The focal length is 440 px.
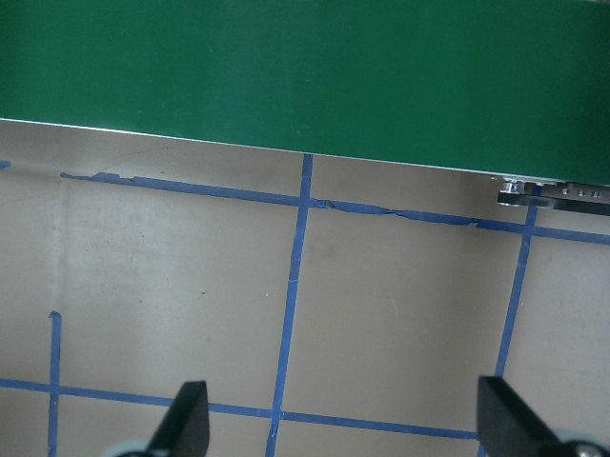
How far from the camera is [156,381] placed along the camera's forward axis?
1.610 feet

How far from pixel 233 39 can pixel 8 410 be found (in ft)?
1.552

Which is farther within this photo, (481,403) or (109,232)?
(109,232)

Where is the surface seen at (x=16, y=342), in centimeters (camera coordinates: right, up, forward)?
(-31.7, -12.4, 48.2)

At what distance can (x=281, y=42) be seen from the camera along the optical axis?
14.53 inches

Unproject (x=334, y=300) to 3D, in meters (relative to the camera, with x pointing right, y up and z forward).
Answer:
(0.029, -0.078, 0.478)

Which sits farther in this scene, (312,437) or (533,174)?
(312,437)

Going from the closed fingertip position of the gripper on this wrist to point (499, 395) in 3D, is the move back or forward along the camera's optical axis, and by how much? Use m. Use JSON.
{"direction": "back", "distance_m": 0.031}

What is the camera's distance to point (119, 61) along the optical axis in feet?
1.210

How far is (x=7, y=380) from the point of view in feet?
1.604

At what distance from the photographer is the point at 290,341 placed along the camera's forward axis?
0.485 m

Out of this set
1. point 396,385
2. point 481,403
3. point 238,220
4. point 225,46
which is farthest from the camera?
point 396,385

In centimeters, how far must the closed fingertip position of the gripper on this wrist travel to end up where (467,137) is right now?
28.6

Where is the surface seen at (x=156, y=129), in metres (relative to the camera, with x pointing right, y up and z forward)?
(-0.127, 0.084, 0.375)

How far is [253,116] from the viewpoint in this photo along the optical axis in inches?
14.77

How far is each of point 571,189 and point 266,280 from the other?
304 mm

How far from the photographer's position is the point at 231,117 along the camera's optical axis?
0.375 m

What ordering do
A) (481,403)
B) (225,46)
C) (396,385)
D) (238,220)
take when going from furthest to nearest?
(396,385), (238,220), (225,46), (481,403)

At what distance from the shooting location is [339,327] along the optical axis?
19.01 inches

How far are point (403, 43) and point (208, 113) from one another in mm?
174

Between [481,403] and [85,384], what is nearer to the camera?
[481,403]

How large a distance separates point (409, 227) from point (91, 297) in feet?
1.141

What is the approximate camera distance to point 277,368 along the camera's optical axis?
490 millimetres

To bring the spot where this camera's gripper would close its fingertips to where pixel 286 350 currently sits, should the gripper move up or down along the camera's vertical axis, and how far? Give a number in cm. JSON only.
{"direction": "down", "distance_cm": 7.7}

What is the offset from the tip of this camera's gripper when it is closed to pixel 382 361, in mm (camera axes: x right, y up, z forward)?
(72, -89, 329)

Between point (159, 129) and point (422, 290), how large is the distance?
30.9 cm

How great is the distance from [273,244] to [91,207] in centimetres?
19.3
